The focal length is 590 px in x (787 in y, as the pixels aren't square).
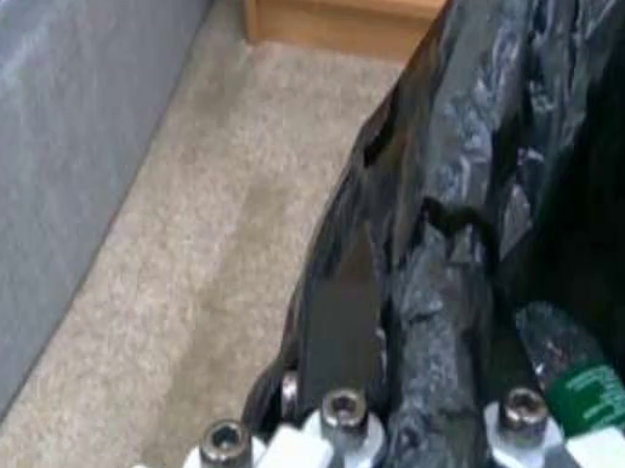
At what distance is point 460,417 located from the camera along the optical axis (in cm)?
9.3

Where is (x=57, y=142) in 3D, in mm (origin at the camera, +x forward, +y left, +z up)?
(509, 212, 57)

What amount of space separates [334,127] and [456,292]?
1.917 ft

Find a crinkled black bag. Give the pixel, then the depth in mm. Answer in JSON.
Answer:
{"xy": [511, 103], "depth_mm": 123}

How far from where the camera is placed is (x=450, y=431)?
0.092 metres

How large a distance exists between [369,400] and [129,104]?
56.3 cm

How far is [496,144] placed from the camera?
120 mm

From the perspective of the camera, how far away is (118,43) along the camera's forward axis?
58.8 centimetres

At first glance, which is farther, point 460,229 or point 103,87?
point 103,87

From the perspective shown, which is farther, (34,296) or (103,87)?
(103,87)

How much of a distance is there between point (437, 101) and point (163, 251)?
0.488m

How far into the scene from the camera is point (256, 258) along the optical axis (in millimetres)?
572

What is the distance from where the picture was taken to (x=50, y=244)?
0.512 meters

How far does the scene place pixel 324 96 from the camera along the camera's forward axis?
0.719 metres

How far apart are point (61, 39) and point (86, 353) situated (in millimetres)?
198

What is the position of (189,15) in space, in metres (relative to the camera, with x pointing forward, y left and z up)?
(0.750, 0.150, 0.202)

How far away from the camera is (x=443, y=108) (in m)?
0.122

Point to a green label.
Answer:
(591, 397)

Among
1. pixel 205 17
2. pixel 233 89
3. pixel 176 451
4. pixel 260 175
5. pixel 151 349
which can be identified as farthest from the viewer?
pixel 205 17
